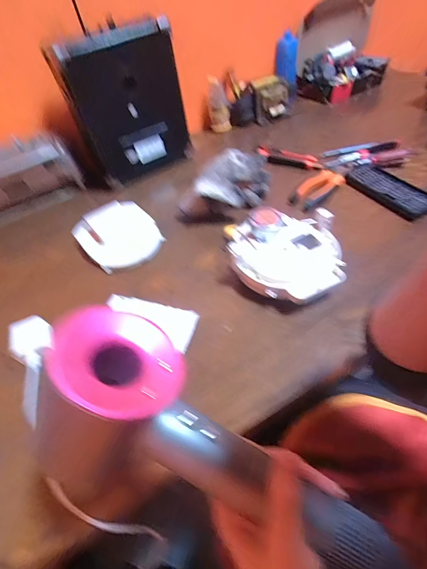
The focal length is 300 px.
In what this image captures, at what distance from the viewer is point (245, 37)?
1.009m

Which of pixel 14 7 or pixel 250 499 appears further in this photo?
pixel 14 7

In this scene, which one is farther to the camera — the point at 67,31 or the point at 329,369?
the point at 67,31

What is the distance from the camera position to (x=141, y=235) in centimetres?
51.1

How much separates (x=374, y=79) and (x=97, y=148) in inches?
25.44

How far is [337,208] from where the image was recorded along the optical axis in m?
0.506

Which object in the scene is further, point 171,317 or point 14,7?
point 14,7

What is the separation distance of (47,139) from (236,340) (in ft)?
1.792

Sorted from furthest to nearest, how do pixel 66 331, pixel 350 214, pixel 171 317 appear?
pixel 350 214, pixel 171 317, pixel 66 331

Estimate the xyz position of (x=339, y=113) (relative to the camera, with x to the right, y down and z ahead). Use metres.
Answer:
(0.305, -0.415, 0.718)

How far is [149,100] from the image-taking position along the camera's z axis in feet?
1.906

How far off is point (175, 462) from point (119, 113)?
61.7 centimetres

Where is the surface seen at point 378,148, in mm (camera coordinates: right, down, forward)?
(318, -261, 569)

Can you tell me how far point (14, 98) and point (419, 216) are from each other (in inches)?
30.06

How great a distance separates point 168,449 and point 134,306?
0.860 feet

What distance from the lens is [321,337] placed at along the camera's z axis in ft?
1.186

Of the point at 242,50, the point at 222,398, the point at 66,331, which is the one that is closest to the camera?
the point at 66,331

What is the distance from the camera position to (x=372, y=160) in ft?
1.814

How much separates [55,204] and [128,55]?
0.326 metres

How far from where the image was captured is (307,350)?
35.3 centimetres

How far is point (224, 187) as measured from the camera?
19.04 inches

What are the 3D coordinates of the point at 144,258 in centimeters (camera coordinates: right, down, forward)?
(-11.4, -4.3, 49.0)

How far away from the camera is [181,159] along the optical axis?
0.678 meters
